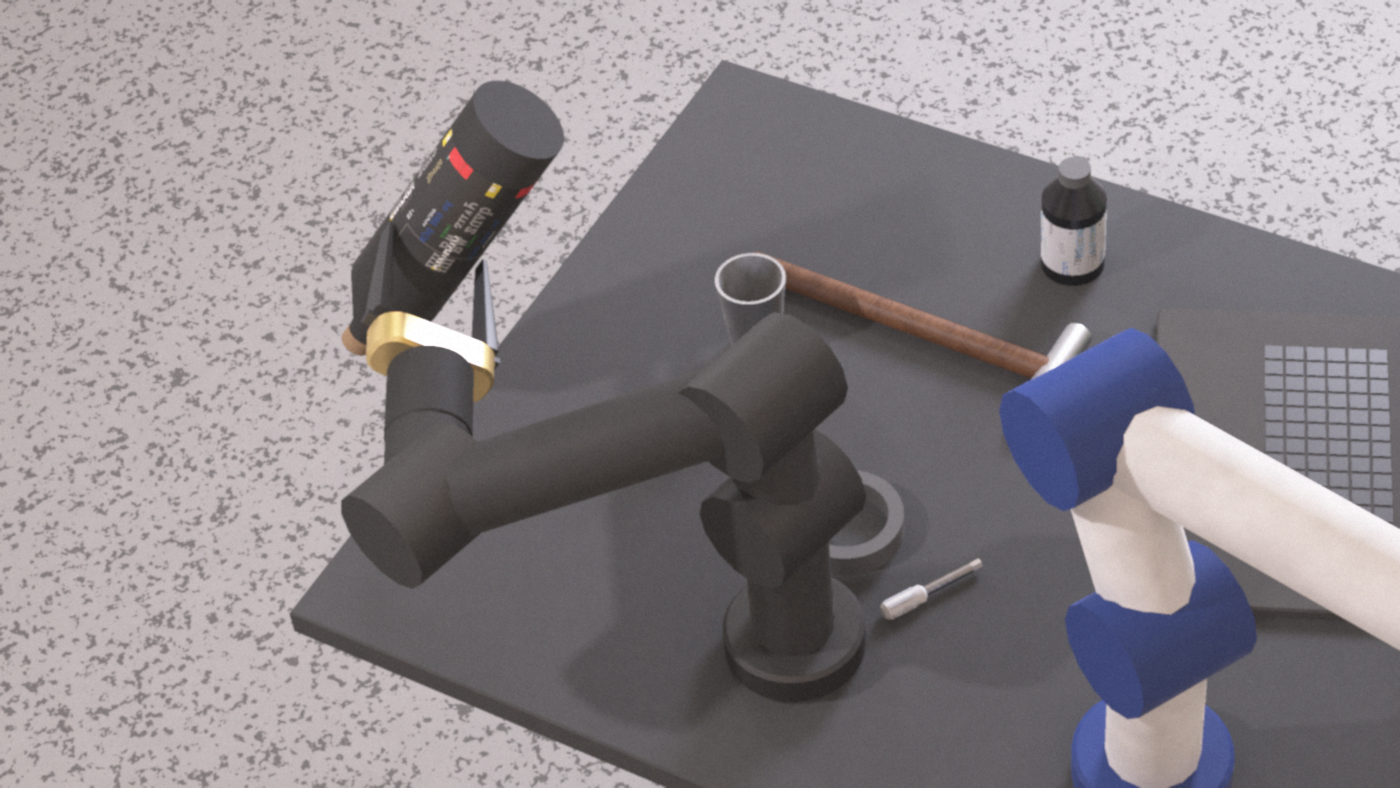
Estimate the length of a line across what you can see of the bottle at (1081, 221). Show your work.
Physical size: about 6.0 cm
Endpoints: (1041, 221), (1105, 221)
Size in pixels = 1105 - 1041 = 64 px
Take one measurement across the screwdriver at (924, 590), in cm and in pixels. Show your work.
Physical size: about 10.4 cm
Endpoints: (881, 613), (981, 561)
Size in pixels = sqrt((981 - 881)^2 + (613 - 561)^2) = 113 px
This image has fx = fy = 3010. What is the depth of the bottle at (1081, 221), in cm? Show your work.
Depth = focal length * physical size / size in pixels = 3010 * 6.0 / 64 = 282.2 cm
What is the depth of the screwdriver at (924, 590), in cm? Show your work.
Depth = focal length * physical size / size in pixels = 3010 * 10.4 / 113 = 277.0 cm
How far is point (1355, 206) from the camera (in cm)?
391.2
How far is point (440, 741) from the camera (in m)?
3.454
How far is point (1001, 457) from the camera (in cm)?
275.7
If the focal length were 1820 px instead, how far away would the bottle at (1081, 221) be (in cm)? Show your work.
Depth = focal length * physical size / size in pixels = 1820 * 6.0 / 64 = 170.6 cm
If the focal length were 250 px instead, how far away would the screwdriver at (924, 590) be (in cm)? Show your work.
Depth = focal length * physical size / size in pixels = 250 * 10.4 / 113 = 23.0 cm
